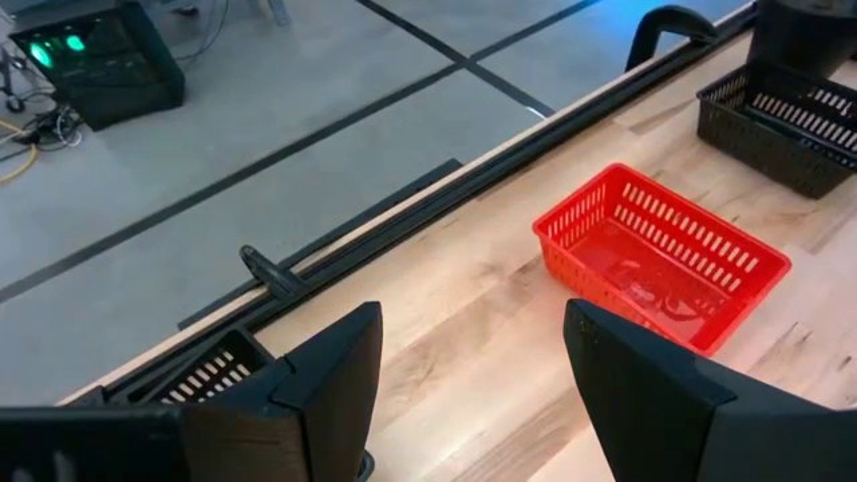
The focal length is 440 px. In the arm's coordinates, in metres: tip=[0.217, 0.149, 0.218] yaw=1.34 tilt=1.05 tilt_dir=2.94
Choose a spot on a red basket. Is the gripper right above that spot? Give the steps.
Red basket: at (650, 256)
Going straight down, the gripper lands: below the image
Error right in the image: about 0.169 m
Error up in the image: about 0.183 m
Image right, in the arm's axes = (cos(yaw), sin(yaw)) = (cos(1.34), sin(1.34)) = (0.229, 0.973)
Image up, in the arm's axes = (-sin(yaw), cos(yaw)) = (-0.973, 0.229)
Move = error right * image right + error up * image up = 0.169 * (0.229, 0.973) + 0.183 * (-0.973, 0.229) = (-0.139, 0.206) m
Target = tip + move = (0.217, 0.149) + (-0.139, 0.206) = (0.078, 0.355) m
Distance to move = sqrt((-0.139)^2 + 0.206^2) = 0.249 m
Lined up (within 0.02 m)? 0.249 >= 0.02, so no
